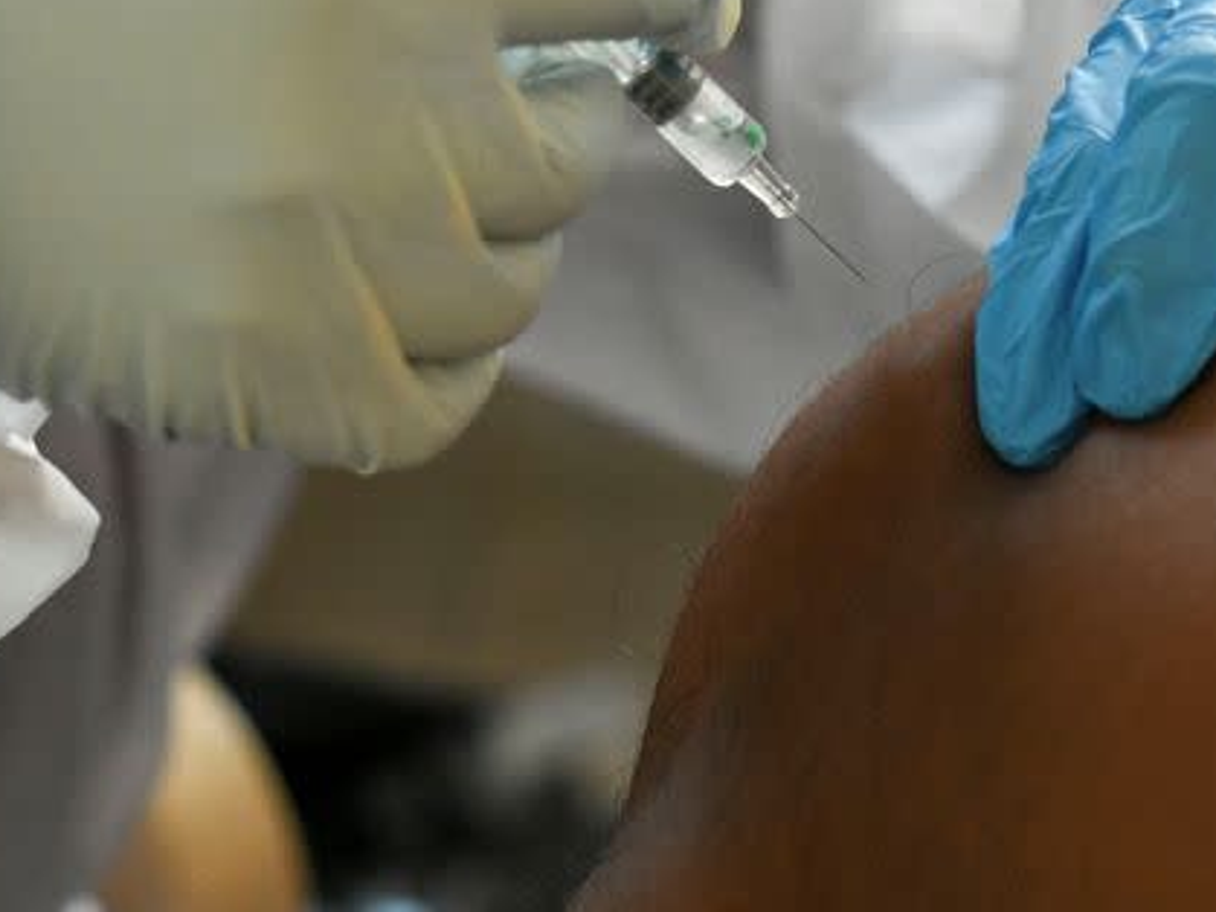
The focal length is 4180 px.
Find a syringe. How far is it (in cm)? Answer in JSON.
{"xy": [700, 123], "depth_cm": 74.2}
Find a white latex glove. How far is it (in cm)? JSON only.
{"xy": [277, 111], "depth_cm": 67.9}
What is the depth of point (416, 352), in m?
0.719
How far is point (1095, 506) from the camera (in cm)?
67.8
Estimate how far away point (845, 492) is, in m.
0.710
